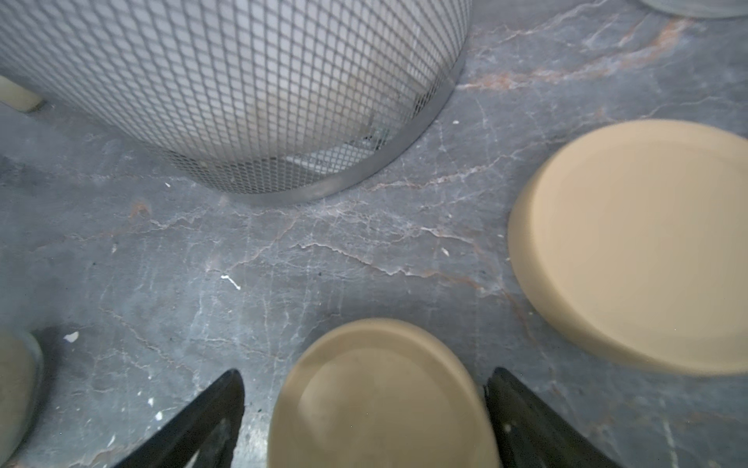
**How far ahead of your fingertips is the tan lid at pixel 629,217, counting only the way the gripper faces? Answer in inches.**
0.8in

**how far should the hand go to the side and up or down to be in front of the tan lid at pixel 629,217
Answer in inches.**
3.6in right, 2.0in up

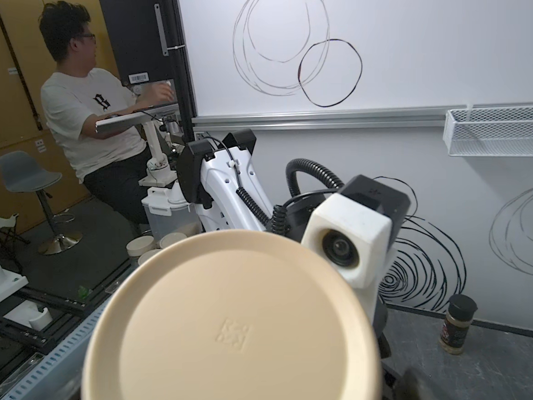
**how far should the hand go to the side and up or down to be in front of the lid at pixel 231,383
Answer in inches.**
0.2in left, 0.9in up

